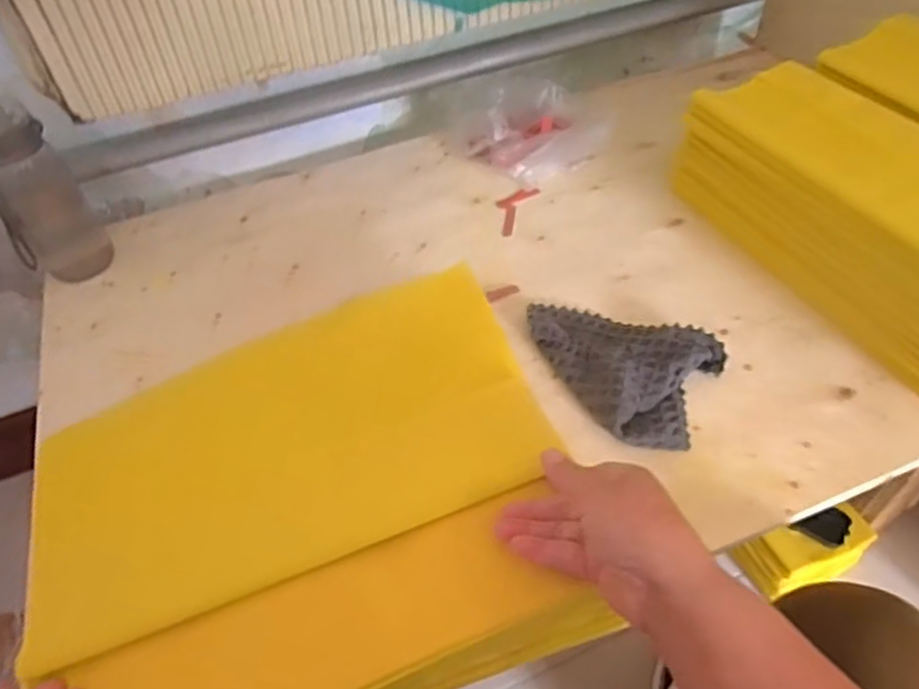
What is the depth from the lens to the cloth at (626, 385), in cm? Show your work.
Edge pixels: (527, 328), (727, 358)
Real size across the line of sight ≈ 17.2 cm
Size in pixels = √((727 − 527)² + (358 − 328)²) = 202 px
Focal length ≈ 680 px
Distance from the camera = focal length × real size ÷ size in pixels = 680 × 17.2 ÷ 202 = 57.9 cm
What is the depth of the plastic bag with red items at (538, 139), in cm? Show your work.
Edge pixels: (500, 88), (594, 154)
Real size across the line of sight ≈ 13.3 cm
Size in pixels = √((594 − 500)² + (154 − 88)²) = 115 px
Distance from the camera = focal length × real size ÷ size in pixels = 680 × 13.3 ÷ 115 = 78.6 cm
